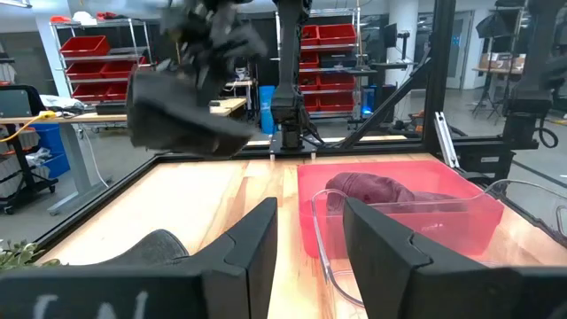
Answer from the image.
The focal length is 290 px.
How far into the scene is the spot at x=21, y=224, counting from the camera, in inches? 96.0 inches
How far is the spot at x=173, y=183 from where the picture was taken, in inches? 26.1 inches
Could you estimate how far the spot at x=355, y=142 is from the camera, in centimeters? 80.8 centimeters
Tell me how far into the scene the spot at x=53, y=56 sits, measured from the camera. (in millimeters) 4525 millimeters
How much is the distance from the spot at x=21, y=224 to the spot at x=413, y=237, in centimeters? 334.2 centimeters
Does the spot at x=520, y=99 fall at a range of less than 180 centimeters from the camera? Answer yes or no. yes
